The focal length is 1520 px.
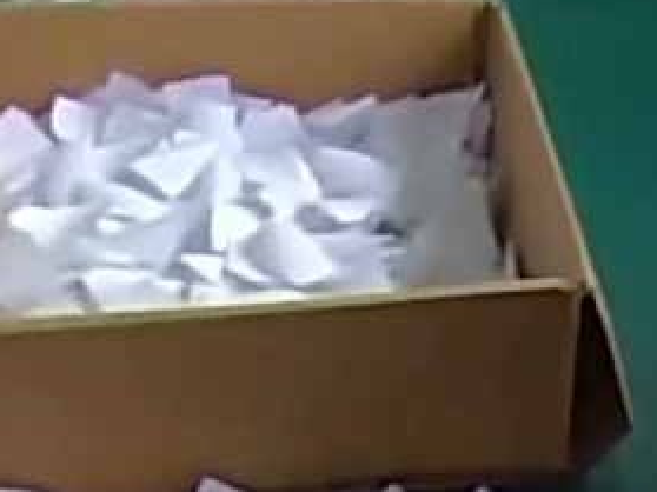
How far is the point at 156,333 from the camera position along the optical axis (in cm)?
41.6

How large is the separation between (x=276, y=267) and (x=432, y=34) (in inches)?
5.32

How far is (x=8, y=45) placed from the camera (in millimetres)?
577

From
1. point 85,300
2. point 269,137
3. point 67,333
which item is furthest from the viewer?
point 269,137

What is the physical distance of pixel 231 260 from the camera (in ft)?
1.611

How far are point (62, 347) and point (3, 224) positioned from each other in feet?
0.375

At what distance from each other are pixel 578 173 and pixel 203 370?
49.9 cm

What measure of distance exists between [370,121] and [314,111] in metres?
0.022

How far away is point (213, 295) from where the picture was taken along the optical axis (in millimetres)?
478

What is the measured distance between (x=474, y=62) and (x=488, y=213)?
73 millimetres

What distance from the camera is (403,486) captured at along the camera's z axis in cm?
45.2

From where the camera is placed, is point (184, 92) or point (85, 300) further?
point (184, 92)

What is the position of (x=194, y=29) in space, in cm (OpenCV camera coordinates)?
(-4.9, -8.0, 58.0)

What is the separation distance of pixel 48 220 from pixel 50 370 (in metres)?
0.103

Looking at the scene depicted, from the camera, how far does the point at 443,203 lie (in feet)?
1.818

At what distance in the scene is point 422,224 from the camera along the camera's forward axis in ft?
1.800

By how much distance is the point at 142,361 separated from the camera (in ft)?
1.390

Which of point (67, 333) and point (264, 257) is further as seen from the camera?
point (264, 257)

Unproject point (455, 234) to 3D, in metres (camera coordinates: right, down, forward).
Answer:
(0.045, -0.004, 0.540)

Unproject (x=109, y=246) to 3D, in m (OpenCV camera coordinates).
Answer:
(-0.070, 0.000, 0.501)

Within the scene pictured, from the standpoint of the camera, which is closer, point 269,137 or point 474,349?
point 474,349

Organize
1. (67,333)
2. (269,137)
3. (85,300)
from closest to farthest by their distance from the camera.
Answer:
(67,333), (85,300), (269,137)

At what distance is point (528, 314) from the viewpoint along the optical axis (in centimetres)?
42.7
